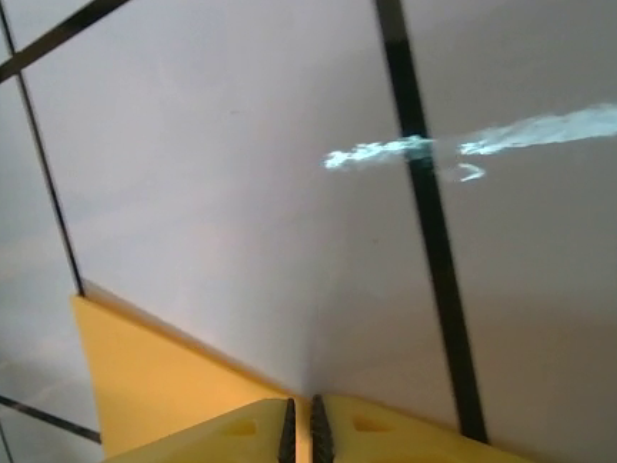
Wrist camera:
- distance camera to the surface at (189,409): 119 mm
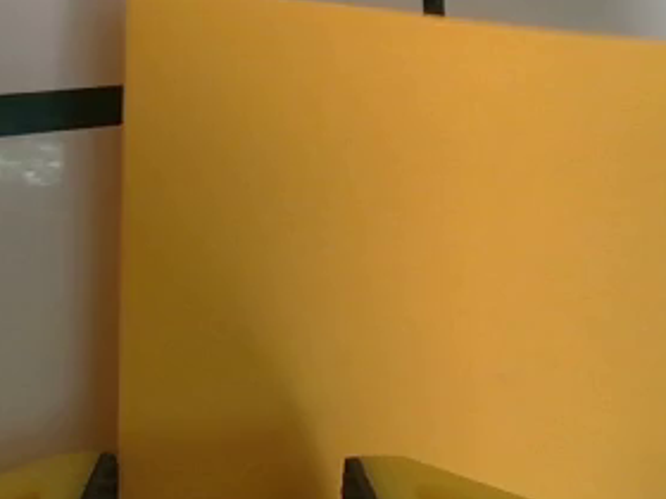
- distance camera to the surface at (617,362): 142 mm
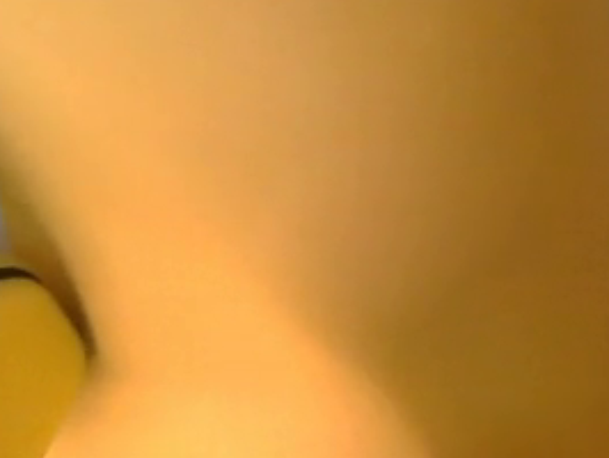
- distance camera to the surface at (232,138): 92 mm
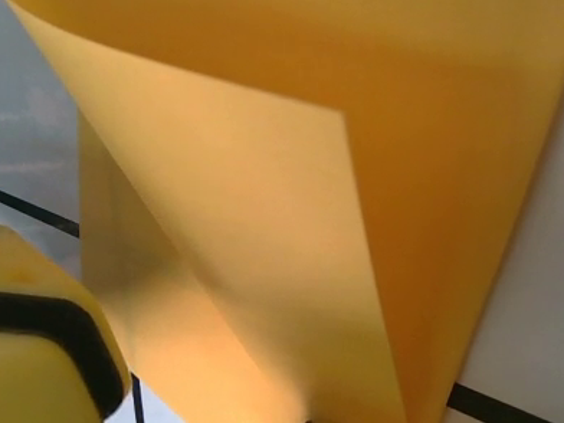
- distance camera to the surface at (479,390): 69 mm
